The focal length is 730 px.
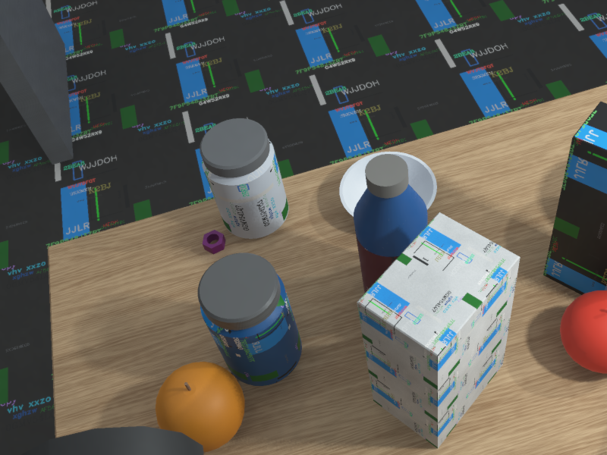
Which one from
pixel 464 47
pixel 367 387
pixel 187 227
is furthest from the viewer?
pixel 464 47

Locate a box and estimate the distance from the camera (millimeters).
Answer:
(438, 326), 446 millimeters

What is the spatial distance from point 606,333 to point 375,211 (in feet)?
0.630

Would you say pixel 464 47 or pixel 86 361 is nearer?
pixel 86 361

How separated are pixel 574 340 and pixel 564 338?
1.2cm

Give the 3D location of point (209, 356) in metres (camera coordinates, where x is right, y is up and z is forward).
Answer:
(-0.081, -0.112, 0.635)

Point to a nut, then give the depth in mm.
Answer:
(212, 237), 706 mm

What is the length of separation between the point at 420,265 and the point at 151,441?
0.678 feet

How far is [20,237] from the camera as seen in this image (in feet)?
5.297

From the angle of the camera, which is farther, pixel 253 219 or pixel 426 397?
pixel 253 219

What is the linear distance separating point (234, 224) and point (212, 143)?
0.278ft

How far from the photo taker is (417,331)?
44.6 cm

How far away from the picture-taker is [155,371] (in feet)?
2.079

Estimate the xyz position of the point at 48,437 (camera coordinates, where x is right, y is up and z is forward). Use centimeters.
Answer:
(-46.0, -37.8, 131.8)

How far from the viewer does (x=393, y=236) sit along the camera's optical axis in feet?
1.747

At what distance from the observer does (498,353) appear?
55.7 cm

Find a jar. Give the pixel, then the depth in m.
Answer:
[250, 318], 0.525 m

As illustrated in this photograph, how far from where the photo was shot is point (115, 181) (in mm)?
1674

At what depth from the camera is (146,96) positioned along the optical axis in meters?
1.834

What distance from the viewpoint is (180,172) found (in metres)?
1.661
